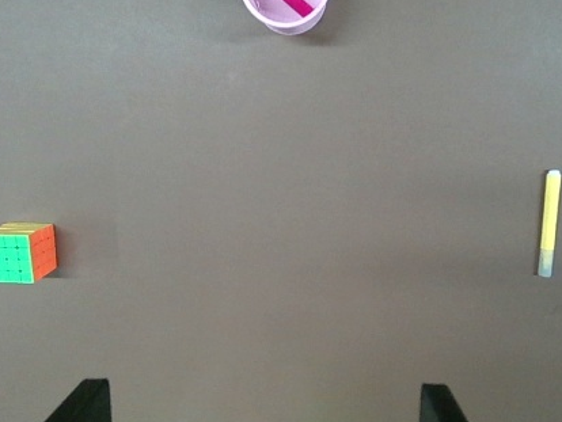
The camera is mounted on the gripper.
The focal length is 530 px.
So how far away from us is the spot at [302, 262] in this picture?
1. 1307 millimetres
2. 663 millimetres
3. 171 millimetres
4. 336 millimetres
2. 663 millimetres
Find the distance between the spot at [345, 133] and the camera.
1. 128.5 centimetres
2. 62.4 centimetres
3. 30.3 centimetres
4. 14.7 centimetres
2. 62.4 centimetres
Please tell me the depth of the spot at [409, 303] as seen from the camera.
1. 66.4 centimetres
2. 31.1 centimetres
1. 66.4 centimetres
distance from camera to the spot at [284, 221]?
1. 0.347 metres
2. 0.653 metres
2. 0.653 metres
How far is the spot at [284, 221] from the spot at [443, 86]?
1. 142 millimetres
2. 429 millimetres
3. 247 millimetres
3. 247 millimetres
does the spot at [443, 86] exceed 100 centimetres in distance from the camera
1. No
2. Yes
1. No
